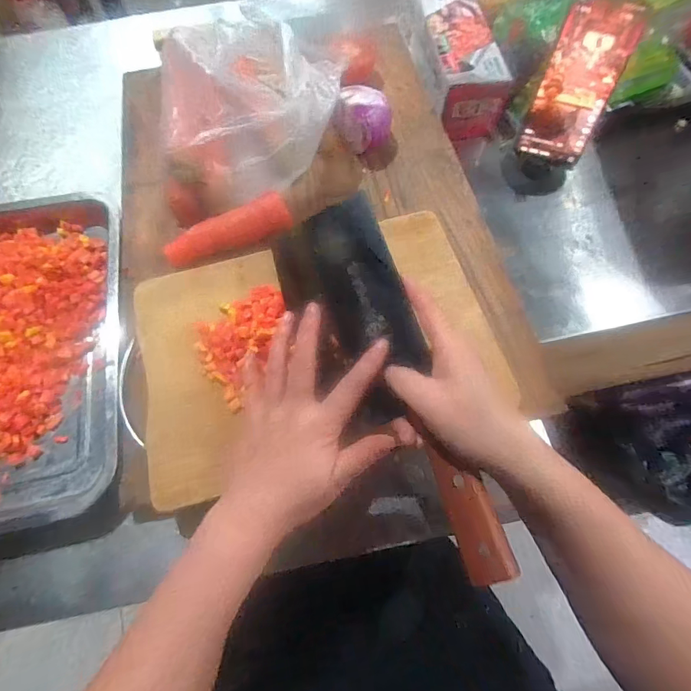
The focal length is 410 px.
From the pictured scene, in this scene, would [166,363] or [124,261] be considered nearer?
[166,363]

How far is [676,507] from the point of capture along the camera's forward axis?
924mm

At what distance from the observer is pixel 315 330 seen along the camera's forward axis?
0.299 metres

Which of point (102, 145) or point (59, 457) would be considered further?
point (102, 145)

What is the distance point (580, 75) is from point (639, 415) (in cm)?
80.2

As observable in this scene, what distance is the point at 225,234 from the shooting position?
39.1 centimetres

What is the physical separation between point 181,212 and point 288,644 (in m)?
0.420

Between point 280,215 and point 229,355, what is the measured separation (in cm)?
15.1

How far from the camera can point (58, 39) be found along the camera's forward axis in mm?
586

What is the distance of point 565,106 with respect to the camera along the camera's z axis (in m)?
0.435

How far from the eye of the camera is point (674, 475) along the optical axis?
949mm

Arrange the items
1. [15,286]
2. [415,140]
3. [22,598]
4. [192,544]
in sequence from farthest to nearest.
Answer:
[415,140] > [15,286] > [22,598] > [192,544]

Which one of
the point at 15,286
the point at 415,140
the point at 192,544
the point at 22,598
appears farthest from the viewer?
the point at 415,140

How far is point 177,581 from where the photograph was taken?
0.895 ft

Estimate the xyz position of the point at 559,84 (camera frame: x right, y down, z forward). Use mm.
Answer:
(223, -274, 427)

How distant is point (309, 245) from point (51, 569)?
13.28 inches

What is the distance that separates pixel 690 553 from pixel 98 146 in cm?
154.0

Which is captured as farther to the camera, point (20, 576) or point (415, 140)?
point (415, 140)

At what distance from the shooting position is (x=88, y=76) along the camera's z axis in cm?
55.8

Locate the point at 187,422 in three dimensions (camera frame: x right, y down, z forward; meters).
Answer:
(-0.135, 0.064, 0.346)

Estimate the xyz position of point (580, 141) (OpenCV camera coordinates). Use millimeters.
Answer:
(256, -224, 451)

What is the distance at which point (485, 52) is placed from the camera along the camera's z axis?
1.619 feet

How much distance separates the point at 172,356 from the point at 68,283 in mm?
161
